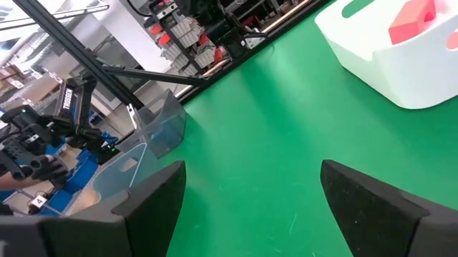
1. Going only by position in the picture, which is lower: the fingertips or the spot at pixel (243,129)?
the fingertips
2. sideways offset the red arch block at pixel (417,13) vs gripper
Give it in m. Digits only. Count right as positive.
+0.209
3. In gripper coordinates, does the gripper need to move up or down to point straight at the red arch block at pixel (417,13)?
up
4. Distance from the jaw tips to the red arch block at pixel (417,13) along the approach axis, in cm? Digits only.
20.7
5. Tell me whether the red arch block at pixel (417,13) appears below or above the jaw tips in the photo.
above
